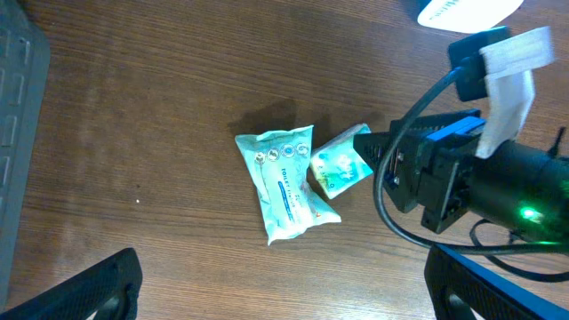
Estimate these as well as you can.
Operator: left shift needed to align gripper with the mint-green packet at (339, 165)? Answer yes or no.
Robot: No.
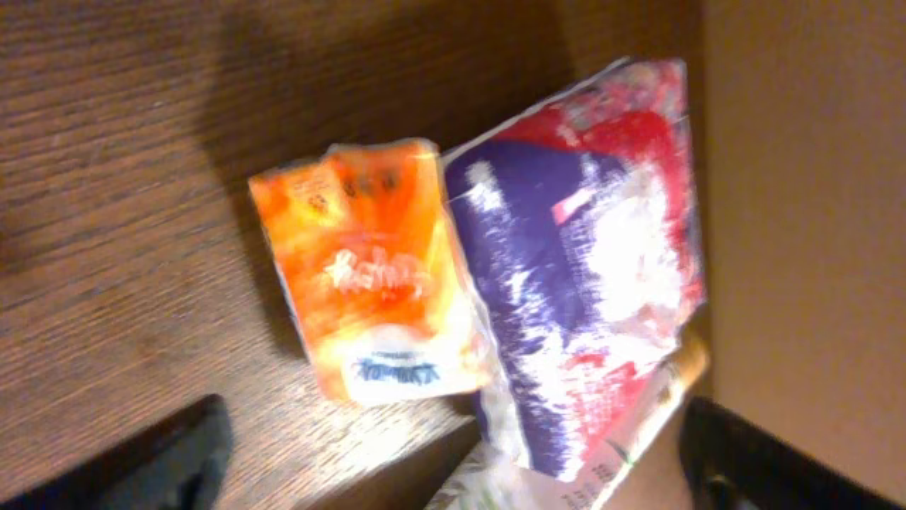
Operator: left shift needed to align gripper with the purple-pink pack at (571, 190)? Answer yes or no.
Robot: No.
